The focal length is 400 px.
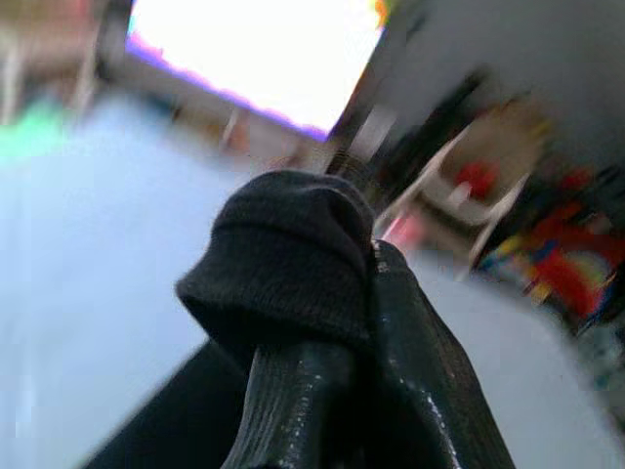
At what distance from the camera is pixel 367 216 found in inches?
3.43

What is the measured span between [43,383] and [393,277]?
0.301 meters

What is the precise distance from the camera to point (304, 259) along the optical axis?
6.4 centimetres

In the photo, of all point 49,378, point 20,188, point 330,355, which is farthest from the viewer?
point 20,188

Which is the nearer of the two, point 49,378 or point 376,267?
point 376,267

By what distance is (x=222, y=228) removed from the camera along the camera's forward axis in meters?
0.074

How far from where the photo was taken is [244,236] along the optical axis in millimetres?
68

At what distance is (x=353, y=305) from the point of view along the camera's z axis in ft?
0.209

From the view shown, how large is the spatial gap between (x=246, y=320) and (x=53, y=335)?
0.315 metres

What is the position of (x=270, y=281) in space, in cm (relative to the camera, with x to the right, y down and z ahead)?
(-0.7, 0.8, 6.1)

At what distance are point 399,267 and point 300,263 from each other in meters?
0.024

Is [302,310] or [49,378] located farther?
[49,378]

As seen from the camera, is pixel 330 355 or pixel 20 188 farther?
pixel 20 188

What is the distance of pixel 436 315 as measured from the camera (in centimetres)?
7.1

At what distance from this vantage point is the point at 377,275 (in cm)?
7.4

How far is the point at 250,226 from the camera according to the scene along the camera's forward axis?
0.069 m

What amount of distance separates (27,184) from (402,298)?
496 mm

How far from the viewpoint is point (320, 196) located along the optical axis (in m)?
0.075

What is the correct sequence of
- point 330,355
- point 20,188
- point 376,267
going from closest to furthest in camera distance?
point 330,355
point 376,267
point 20,188

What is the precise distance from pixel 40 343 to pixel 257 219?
0.311 meters

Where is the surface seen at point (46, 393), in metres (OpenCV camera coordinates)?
(-0.184, 0.110, 0.269)

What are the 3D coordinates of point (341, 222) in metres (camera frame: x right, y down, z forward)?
(0.006, -0.002, 0.078)
